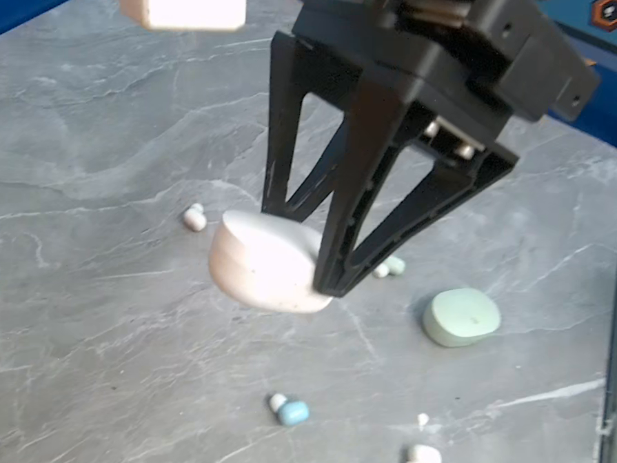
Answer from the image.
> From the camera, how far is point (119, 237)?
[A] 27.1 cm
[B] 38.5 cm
B
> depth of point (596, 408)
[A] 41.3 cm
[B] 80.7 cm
A
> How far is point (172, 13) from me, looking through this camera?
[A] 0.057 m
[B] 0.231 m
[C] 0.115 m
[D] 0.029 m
C
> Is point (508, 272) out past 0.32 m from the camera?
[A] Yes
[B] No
A
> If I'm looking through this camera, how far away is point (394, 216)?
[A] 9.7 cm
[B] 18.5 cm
B
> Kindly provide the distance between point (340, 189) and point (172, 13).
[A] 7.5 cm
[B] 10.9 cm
A
